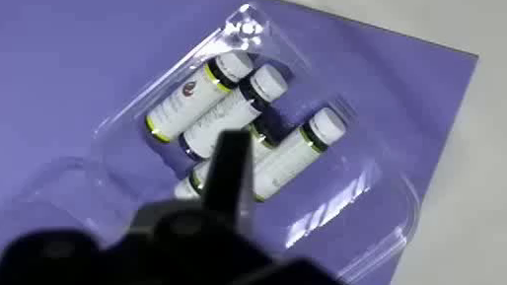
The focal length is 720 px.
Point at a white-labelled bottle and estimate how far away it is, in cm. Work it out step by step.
Position in the image: (213, 82)
Endpoints: (151, 134), (245, 54)
Span in pixels = √((245 − 151)² + (134 − 54)²) = 123 px
True span ≈ 8.2 cm
Distance from the camera = focal length × true span ÷ span in pixels = 720 × 8.2 ÷ 123 = 48.0 cm
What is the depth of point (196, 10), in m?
0.47
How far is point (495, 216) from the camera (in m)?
0.53
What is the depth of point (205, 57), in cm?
47.6
